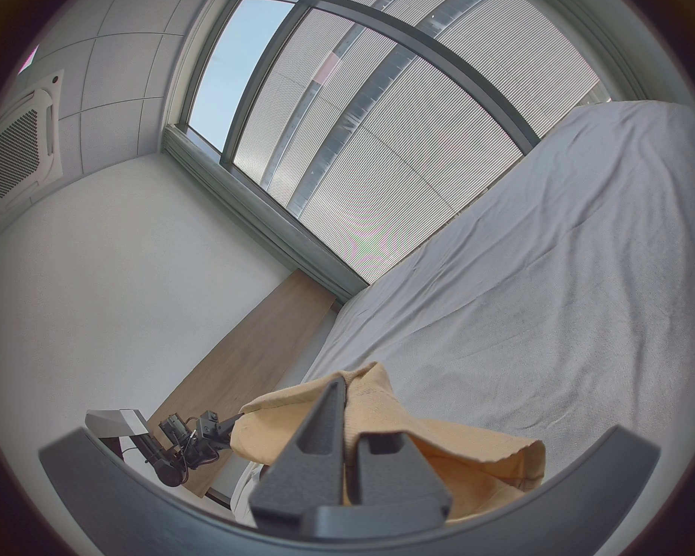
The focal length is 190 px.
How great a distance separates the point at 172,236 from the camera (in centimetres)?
107.4

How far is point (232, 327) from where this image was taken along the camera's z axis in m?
1.043

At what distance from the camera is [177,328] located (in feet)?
2.747

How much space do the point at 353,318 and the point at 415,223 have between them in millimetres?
692

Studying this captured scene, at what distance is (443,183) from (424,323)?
2.868ft

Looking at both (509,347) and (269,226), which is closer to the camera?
(509,347)

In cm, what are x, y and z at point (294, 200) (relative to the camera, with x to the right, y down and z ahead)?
(-40.0, -59.1, 139.0)

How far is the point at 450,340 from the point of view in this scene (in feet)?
1.289

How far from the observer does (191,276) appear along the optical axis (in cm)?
104.3

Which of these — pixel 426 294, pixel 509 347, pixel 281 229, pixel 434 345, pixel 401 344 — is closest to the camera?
pixel 509 347

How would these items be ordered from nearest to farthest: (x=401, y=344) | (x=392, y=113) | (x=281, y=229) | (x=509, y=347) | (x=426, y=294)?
(x=509, y=347)
(x=401, y=344)
(x=426, y=294)
(x=392, y=113)
(x=281, y=229)

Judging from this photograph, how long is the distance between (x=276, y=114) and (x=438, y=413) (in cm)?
173.7

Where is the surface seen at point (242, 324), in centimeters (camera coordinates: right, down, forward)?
(-61.6, 27.3, 103.5)

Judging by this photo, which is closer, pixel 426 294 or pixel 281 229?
pixel 426 294

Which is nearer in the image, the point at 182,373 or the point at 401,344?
the point at 401,344

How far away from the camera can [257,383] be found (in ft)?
2.924

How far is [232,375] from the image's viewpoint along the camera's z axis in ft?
2.769

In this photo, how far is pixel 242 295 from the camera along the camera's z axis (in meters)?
1.204

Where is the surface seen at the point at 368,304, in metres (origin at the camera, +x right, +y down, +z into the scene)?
(0.117, 0.146, 1.065)

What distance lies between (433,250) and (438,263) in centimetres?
16.5

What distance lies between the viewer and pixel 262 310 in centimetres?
115.9

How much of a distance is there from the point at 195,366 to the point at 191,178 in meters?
1.716

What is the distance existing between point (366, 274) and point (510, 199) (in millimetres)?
1063
